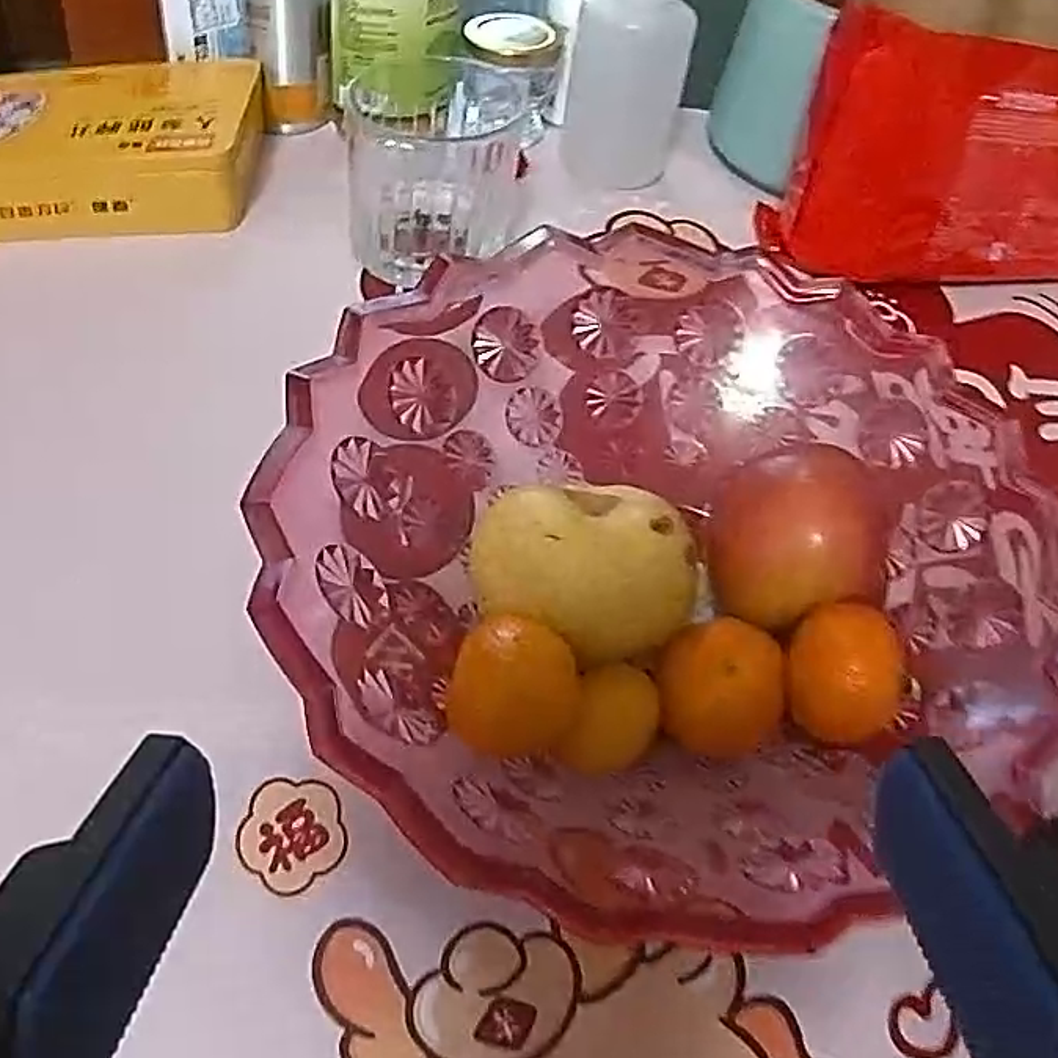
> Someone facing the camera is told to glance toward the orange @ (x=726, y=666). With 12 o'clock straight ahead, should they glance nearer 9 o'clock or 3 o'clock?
9 o'clock.
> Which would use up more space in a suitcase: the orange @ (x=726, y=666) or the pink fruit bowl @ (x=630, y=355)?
The pink fruit bowl.
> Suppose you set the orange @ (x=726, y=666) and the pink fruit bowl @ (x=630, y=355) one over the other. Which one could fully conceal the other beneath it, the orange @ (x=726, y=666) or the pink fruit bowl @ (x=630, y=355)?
The pink fruit bowl.
